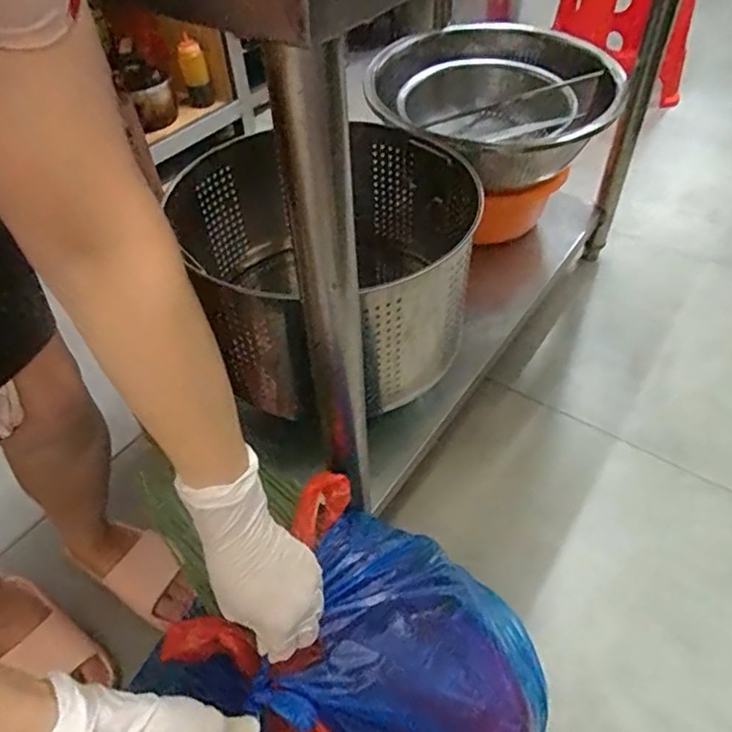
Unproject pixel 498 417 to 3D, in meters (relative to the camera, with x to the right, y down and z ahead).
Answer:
(0.239, 0.093, 1.052)

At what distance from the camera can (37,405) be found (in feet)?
1.765

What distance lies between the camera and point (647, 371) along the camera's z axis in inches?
43.32

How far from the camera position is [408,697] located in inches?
19.06

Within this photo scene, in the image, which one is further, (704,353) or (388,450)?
(704,353)

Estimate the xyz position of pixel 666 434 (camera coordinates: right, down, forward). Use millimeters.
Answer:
(515, 118, 996)

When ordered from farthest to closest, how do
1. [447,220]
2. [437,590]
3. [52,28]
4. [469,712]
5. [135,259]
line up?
[447,220] → [437,590] → [469,712] → [135,259] → [52,28]

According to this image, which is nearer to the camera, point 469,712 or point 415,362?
point 469,712

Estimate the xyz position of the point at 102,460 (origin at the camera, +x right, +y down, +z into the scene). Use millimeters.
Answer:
(-310, 111, 683)

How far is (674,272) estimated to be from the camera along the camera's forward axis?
4.313ft

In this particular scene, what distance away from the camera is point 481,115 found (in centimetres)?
118.1

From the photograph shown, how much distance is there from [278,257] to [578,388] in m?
0.602

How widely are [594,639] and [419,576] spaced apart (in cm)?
35.3

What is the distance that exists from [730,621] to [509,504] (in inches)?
12.67

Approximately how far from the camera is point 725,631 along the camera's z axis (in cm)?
76.8

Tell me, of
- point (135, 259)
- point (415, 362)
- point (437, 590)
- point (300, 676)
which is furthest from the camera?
point (415, 362)

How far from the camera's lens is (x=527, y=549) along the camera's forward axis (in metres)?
0.861

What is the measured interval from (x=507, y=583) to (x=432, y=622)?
1.059 feet

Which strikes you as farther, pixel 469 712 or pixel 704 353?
pixel 704 353

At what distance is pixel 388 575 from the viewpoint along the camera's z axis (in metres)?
0.554

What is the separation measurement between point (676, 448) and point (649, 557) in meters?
0.219

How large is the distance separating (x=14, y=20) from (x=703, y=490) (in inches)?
40.22

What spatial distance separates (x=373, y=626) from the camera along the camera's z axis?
1.671ft
